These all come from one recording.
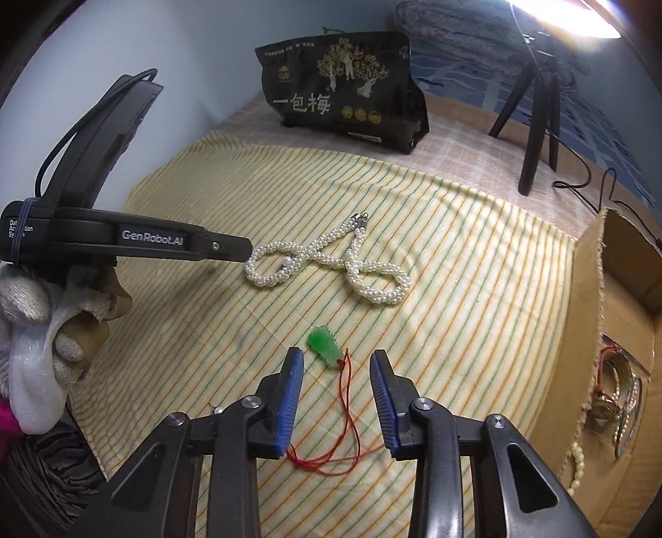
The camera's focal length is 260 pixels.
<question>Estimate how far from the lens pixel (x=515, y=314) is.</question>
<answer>154 millimetres.</answer>
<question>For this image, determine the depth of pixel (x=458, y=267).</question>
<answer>181 millimetres.</answer>
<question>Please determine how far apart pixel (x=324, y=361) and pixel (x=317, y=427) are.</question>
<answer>45 millimetres.</answer>
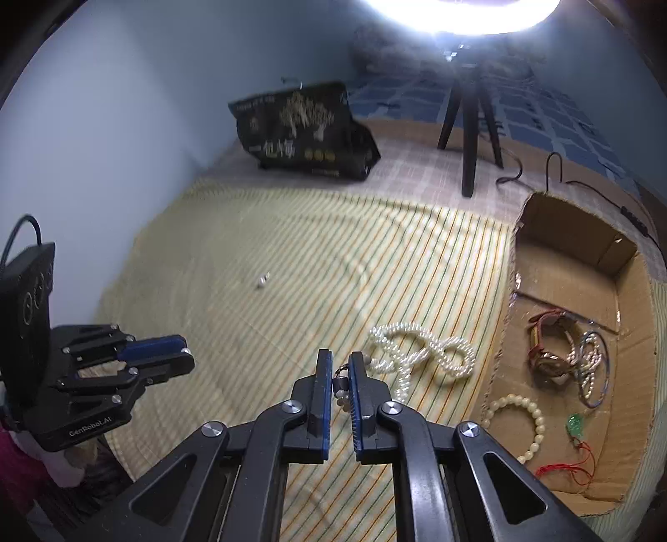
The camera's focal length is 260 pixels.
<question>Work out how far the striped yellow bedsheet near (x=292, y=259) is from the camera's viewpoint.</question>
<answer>289 millimetres.</answer>
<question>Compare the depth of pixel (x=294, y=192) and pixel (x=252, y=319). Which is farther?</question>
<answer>Pixel (x=294, y=192).</answer>
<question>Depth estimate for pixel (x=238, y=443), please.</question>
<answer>64 millimetres.</answer>
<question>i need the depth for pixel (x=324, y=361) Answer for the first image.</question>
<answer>167 millimetres.</answer>
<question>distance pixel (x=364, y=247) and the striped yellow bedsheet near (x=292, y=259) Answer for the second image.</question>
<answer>83 millimetres.</answer>
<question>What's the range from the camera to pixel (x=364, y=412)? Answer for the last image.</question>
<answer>77 millimetres.</answer>
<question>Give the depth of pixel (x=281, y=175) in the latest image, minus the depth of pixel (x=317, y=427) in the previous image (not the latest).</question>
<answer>250 millimetres.</answer>
